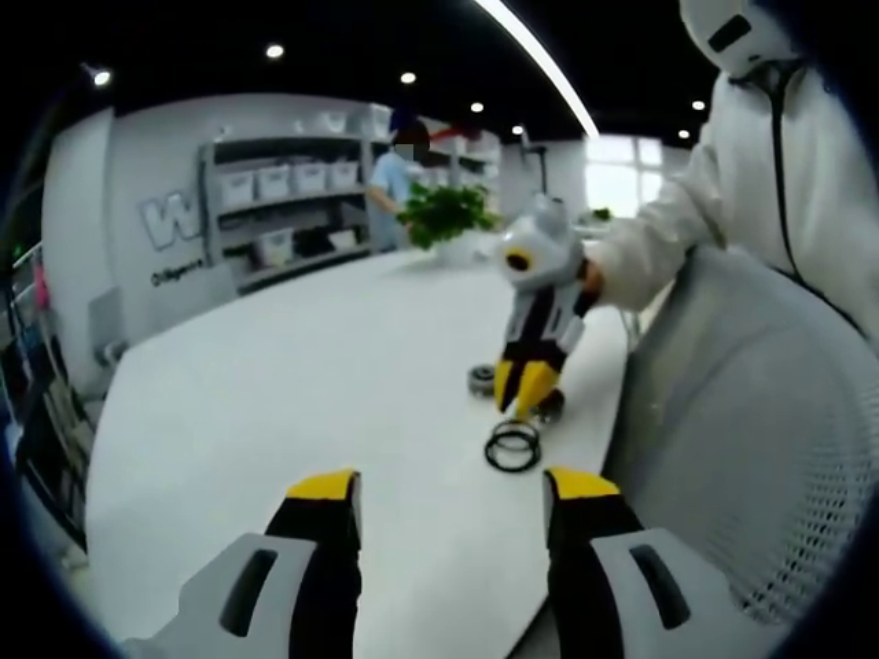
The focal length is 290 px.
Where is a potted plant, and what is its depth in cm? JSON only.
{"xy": [441, 216], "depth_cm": 89.8}
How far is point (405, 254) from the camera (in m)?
1.355
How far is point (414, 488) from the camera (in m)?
0.208
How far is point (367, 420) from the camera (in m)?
0.286
